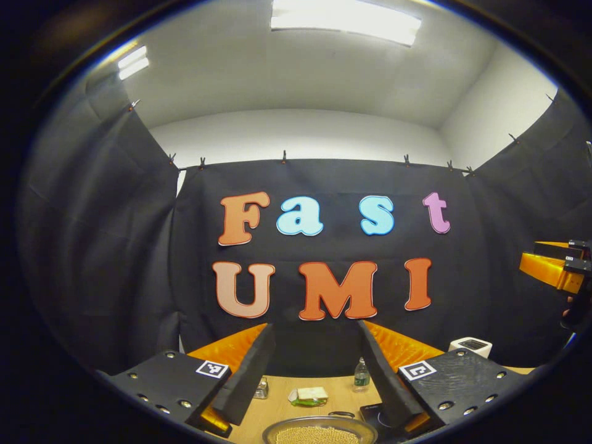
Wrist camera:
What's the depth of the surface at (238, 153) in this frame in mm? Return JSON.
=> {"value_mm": 1643}
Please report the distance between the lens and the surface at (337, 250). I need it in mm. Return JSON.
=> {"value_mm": 796}
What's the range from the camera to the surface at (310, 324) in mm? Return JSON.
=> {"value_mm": 701}
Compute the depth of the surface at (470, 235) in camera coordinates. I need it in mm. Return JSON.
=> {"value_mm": 675}
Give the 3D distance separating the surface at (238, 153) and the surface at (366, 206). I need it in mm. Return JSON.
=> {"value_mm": 1324}
